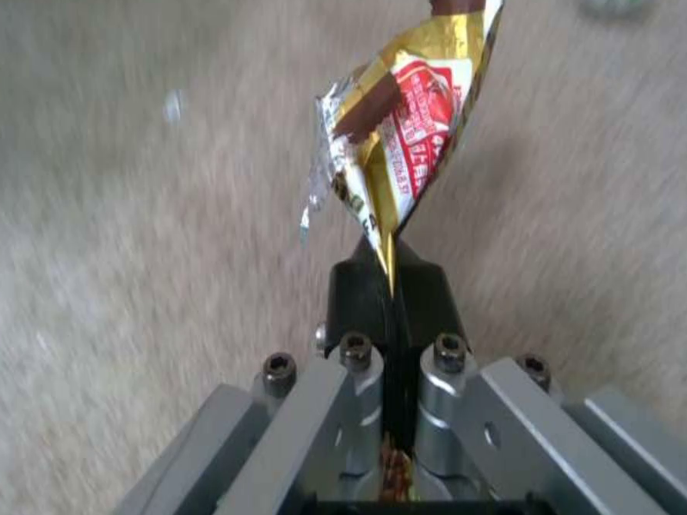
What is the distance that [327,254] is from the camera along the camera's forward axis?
0.722 feet

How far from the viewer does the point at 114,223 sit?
0.791 ft

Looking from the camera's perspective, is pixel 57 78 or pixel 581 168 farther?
pixel 57 78

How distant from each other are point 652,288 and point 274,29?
0.829 ft

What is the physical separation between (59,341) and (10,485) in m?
0.064

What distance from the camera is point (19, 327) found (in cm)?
23.6

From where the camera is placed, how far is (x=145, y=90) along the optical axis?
0.256 metres

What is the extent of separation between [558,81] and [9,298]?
357mm

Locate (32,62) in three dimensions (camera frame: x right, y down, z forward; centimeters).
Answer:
(-22.5, -10.6, 27.2)

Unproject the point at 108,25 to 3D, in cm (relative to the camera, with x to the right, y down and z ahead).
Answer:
(-16.9, -12.5, 26.9)

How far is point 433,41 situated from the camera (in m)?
0.118

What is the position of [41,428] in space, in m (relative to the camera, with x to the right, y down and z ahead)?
(-0.179, 0.076, 0.223)

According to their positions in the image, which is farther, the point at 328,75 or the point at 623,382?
the point at 328,75

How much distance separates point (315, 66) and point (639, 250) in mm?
205

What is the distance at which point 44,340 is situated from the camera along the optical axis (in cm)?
23.3

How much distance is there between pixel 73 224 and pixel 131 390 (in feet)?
0.307

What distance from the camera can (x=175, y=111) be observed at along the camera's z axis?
25.0cm

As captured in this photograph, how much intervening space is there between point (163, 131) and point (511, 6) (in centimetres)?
23.4

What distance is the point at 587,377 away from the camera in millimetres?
192

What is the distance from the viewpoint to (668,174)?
0.205 meters

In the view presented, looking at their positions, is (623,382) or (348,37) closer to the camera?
(623,382)
